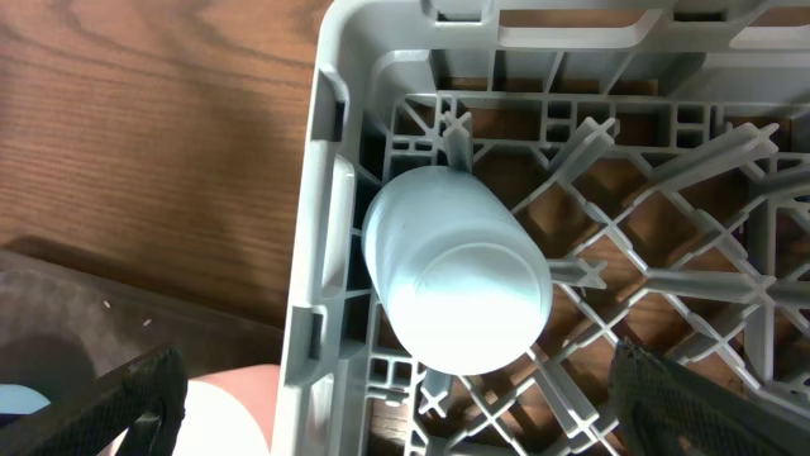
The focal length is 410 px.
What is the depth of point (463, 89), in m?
0.246
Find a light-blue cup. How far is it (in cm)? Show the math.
Position in the image: (458, 285)
Edges: (387, 316), (518, 224)
Apparent size = √((518 - 387)² + (316 - 224)²) = 160 px
Physical size ≈ 5.5 cm
Depth = focal length · physical size / apparent size = 410 · 5.5 / 160 = 14.1 cm
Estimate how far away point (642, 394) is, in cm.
7.8
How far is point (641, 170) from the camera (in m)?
0.221
